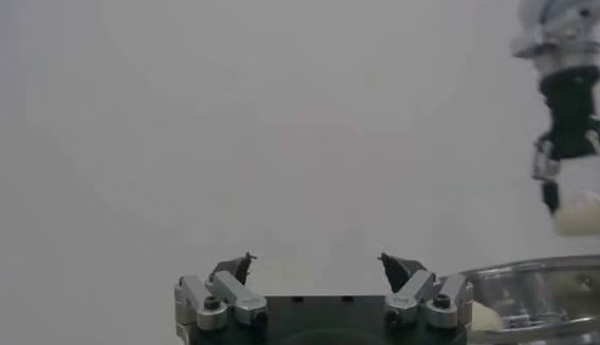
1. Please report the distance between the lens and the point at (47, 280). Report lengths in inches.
Its depth is about 22.0 in.
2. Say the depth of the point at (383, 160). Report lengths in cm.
Depth: 66.9 cm.
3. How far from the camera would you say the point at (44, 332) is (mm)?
554 mm.
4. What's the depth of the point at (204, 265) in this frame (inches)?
Around 23.6 in.
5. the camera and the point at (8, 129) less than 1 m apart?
Yes
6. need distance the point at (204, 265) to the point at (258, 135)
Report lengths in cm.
roughly 24.7 cm
